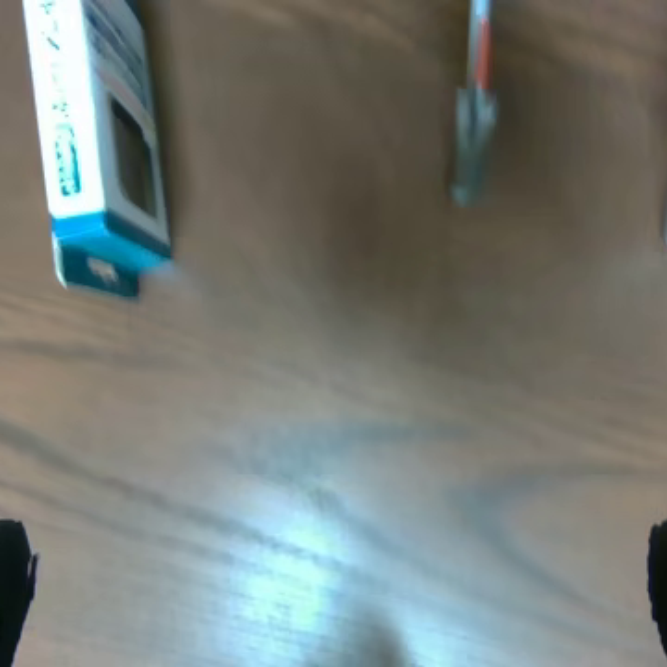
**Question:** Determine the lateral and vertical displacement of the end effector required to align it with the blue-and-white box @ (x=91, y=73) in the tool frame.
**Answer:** 0.101 meters to the left / 0.061 meters up.

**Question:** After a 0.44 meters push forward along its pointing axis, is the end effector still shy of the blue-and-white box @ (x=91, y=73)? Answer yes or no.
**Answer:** No.

